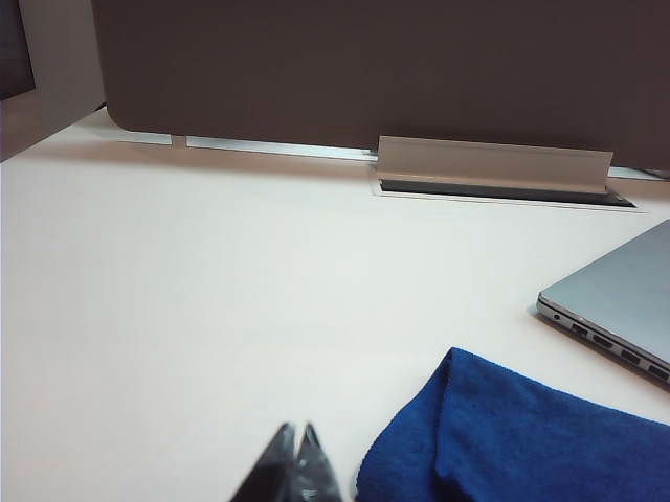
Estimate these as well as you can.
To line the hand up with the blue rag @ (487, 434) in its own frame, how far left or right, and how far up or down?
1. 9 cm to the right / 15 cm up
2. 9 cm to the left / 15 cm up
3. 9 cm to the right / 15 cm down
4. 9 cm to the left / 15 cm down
3
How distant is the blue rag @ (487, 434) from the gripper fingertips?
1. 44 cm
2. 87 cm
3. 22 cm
3
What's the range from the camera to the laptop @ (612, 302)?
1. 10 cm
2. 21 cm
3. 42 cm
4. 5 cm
3
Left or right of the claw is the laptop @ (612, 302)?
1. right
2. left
1
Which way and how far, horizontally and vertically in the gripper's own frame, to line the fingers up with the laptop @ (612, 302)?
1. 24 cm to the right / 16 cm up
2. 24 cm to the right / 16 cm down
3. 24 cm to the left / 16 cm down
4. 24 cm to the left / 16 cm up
2
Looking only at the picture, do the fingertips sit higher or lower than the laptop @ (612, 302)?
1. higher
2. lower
2
